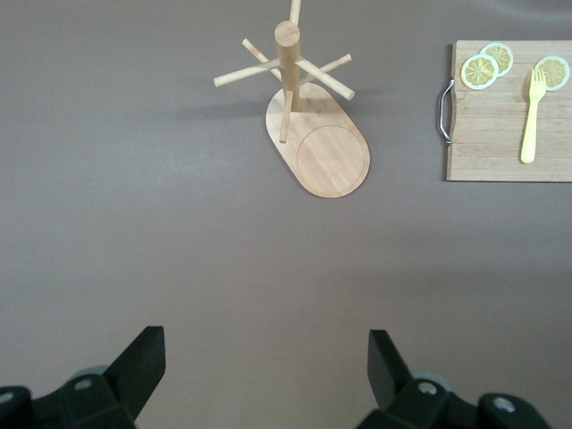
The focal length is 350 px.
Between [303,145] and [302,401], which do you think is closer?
[303,145]

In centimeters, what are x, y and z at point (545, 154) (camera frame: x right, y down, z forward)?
(45.1, -11.3, 60.2)

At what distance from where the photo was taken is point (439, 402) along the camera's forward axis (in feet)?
0.325

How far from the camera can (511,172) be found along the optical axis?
606mm

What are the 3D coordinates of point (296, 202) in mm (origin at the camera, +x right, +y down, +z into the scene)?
(14, -29, 633)

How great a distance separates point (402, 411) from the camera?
3.72 inches

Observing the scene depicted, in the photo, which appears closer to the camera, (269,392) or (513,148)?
(513,148)

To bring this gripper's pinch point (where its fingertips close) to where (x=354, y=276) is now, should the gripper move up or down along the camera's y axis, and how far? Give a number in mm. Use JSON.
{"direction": "down", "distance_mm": 46}

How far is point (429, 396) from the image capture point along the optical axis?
101 mm

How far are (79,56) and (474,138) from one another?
71.7cm

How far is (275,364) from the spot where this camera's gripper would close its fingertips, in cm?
54.1

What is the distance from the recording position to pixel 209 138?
627 mm

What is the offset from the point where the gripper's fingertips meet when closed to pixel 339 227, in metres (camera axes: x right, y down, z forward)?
(0.103, -0.046, 0.471)

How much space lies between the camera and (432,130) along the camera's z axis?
61.8cm

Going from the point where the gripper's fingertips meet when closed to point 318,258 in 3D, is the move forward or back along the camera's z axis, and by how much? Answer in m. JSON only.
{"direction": "forward", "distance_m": 0.477}

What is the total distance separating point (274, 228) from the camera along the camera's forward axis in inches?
25.13

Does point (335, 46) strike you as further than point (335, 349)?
No

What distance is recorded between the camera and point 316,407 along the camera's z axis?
665 millimetres

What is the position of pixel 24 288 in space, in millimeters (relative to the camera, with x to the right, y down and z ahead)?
(-505, 134, 656)

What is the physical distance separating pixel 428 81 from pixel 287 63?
355mm

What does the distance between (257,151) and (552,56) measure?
20.90 inches

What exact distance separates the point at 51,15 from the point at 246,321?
65.4 centimetres

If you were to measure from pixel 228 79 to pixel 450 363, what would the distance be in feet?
2.067

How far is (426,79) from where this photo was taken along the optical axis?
0.611 metres

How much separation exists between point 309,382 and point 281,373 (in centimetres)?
5.6
